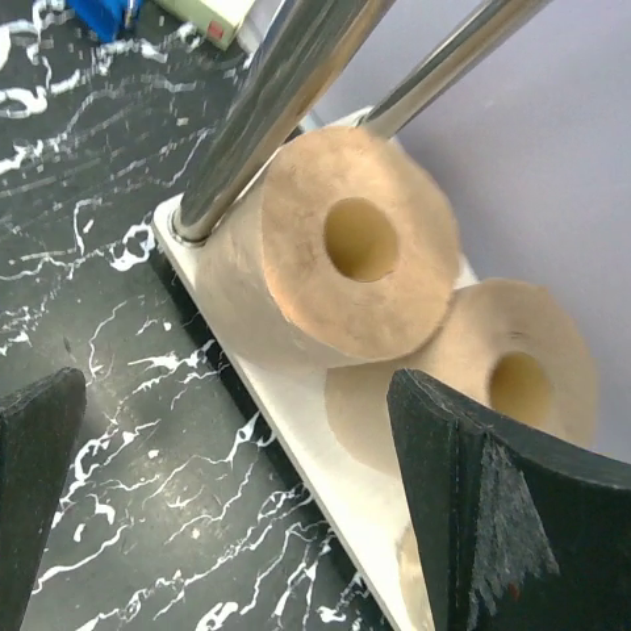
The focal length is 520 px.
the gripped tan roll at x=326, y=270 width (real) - 107 mm
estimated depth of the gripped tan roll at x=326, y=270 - 233 mm
